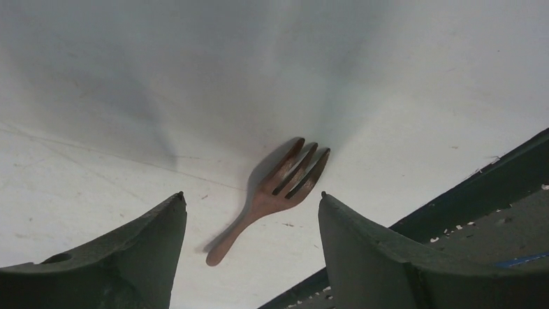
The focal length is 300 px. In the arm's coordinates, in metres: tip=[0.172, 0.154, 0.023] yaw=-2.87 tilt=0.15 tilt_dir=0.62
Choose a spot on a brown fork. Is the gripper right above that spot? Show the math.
Brown fork: pixel (284, 188)
Spot straight below the gripper: (254, 185)
Offset right in the picture ≈ 0.015 m
Offset up in the picture ≈ 0.004 m
Picture right, in the arm's axes = (cos(yaw), sin(yaw)) = (cos(-2.87), sin(-2.87)) = (-0.963, -0.268)
Picture up, in the arm's axes = (-sin(yaw), cos(yaw)) = (0.268, -0.963)
Move = offset right × picture right + offset up × picture up = 0.015 × (-0.963, -0.268) + 0.004 × (0.268, -0.963) = (-0.013, -0.008) m
Goal = tip + move = (0.172, 0.154) + (-0.013, -0.008) = (0.159, 0.146) m
Length of the move = √((-0.013)² + (-0.008)²) = 0.015 m
Lined up (within 0.02 m)? 0.015 < 0.02, so yes
